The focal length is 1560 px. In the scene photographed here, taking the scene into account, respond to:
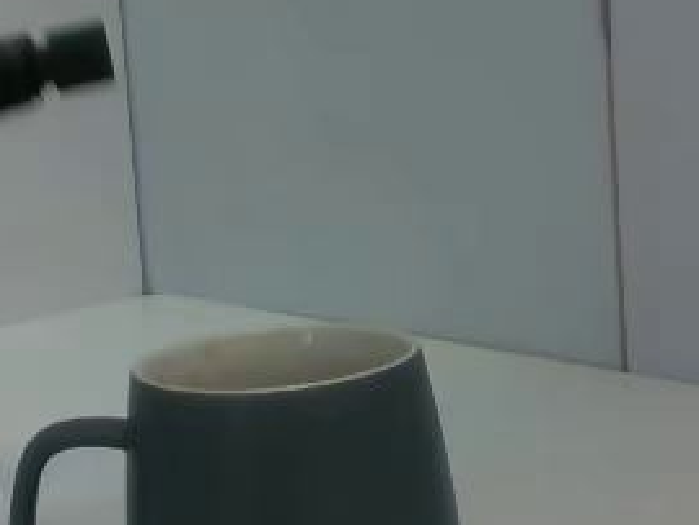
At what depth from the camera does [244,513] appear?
1.334 feet

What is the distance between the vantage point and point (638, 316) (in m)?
0.711

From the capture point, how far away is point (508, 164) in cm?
75.0

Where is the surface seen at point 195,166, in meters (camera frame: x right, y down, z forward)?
(-0.092, -0.058, 0.933)

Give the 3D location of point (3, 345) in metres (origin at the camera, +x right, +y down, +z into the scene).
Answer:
(-0.197, 0.047, 0.883)

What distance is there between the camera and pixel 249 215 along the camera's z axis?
2.963ft

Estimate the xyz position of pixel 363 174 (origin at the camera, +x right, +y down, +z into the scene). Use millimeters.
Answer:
(7, -46, 825)

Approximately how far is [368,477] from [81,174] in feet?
1.908

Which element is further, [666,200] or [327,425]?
[666,200]

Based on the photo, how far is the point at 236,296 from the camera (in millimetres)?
929

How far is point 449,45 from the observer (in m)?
0.762

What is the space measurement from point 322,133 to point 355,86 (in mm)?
38

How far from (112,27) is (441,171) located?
0.278 metres

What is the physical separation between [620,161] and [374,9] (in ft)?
0.544

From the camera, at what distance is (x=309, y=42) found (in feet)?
2.746

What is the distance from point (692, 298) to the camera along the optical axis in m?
0.687

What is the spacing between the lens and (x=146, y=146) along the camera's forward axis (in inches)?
38.11

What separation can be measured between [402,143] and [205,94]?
163 mm

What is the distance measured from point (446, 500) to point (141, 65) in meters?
0.572
